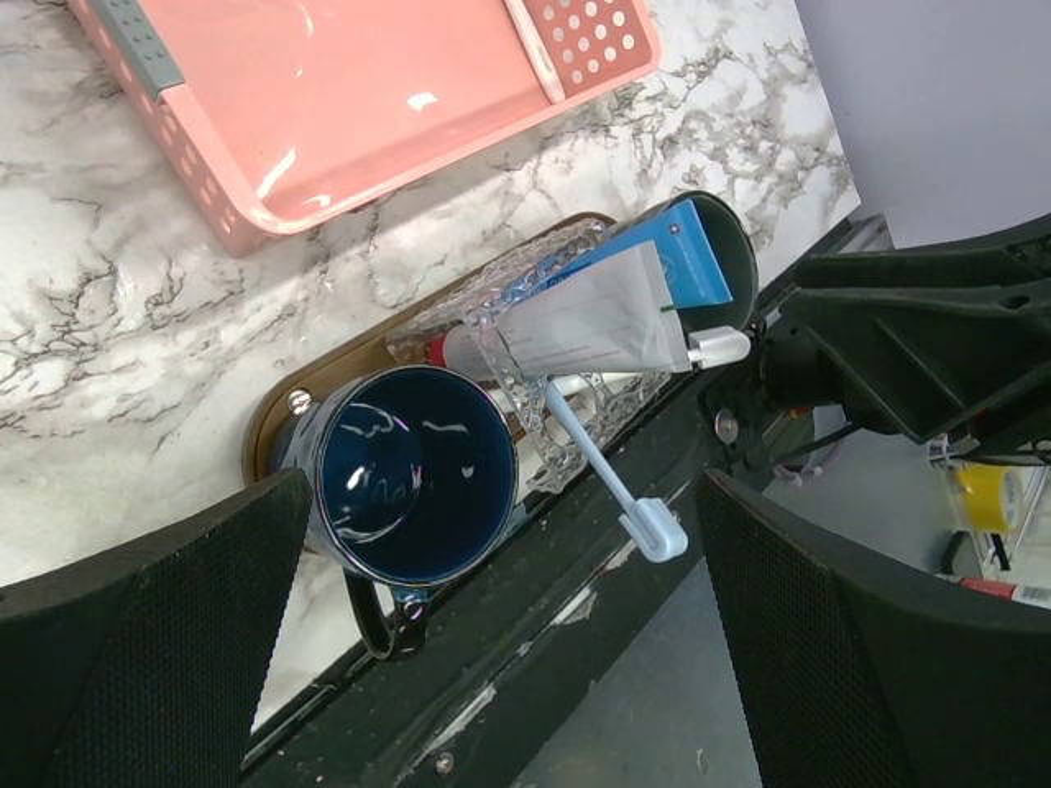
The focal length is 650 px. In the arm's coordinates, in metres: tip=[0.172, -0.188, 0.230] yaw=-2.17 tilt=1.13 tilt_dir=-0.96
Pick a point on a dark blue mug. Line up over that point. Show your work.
Dark blue mug: pixel (411, 476)
Spot straight below the gripper: (258, 485)
Gap right in the image ≈ 0.063 m
Gap up in the image ≈ 0.005 m
Image right, in the arm's axes = (cos(yaw), sin(yaw)) = (cos(-2.17), sin(-2.17)) = (-0.564, -0.826)
Image up, in the arm's axes = (-sin(yaw), cos(yaw)) = (0.826, -0.564)
Move = gap right · image right + gap up · image up = 0.063 · (-0.564, -0.826) + 0.005 · (0.826, -0.564) = (-0.031, -0.055) m
Target = tip + move = (0.172, -0.188) + (-0.031, -0.055) = (0.141, -0.243) m
Length of the move = √((-0.031)² + (-0.055)²) = 0.063 m
Lined up before moving (within 0.02 m)? 0.063 ≥ 0.02, so no
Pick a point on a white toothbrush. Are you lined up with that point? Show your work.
White toothbrush: pixel (611, 480)
Spot straight below the gripper: (258, 485)
Gap right in the image ≈ 0.126 m
Gap up in the image ≈ 0.003 m
Image right, in the arm's axes = (cos(yaw), sin(yaw)) = (cos(-2.17), sin(-2.17)) = (-0.564, -0.826)
Image up, in the arm's axes = (-sin(yaw), cos(yaw)) = (0.826, -0.564)
Move = gap right · image right + gap up · image up = 0.126 · (-0.564, -0.826) + 0.003 · (0.826, -0.564) = (-0.069, -0.106) m
Target = tip + move = (0.172, -0.188) + (-0.069, -0.106) = (0.103, -0.294) m
Length of the move = √((-0.069)² + (-0.106)²) = 0.126 m
Lined up (within 0.02 m)? 0.126 ≥ 0.02, so no
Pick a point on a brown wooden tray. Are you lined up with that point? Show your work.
Brown wooden tray: pixel (271, 427)
Spot straight below the gripper: (258, 485)
Gap right in the image ≈ -0.001 m
Gap up in the image ≈ 0.027 m
Image right, in the arm's axes = (cos(yaw), sin(yaw)) = (cos(-2.17), sin(-2.17)) = (-0.564, -0.826)
Image up, in the arm's axes = (-sin(yaw), cos(yaw)) = (0.826, -0.564)
Move = gap right · image right + gap up · image up = -0.001 · (-0.564, -0.826) + 0.027 · (0.826, -0.564) = (0.023, -0.014) m
Target = tip + move = (0.172, -0.188) + (0.023, -0.014) = (0.195, -0.202) m
Length of the move = √(0.023² + (-0.014)²) = 0.027 m
Lined up (within 0.02 m)? 0.027 ≥ 0.02, so no
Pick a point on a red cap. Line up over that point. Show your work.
Red cap: pixel (436, 348)
Spot straight below the gripper: (258, 485)
Gap right in the image ≈ 0.067 m
Gap up in the image ≈ 0.069 m
Image right, in the arm's axes = (cos(yaw), sin(yaw)) = (cos(-2.17), sin(-2.17)) = (-0.564, -0.826)
Image up, in the arm's axes = (-sin(yaw), cos(yaw)) = (0.826, -0.564)
Move = gap right · image right + gap up · image up = 0.067 · (-0.564, -0.826) + 0.069 · (0.826, -0.564) = (0.019, -0.094) m
Target = tip + move = (0.172, -0.188) + (0.019, -0.094) = (0.191, -0.282) m
Length of the move = √(0.019² + (-0.094)²) = 0.096 m
Lined up before moving (within 0.02 m)? 0.096 ≥ 0.02, so no
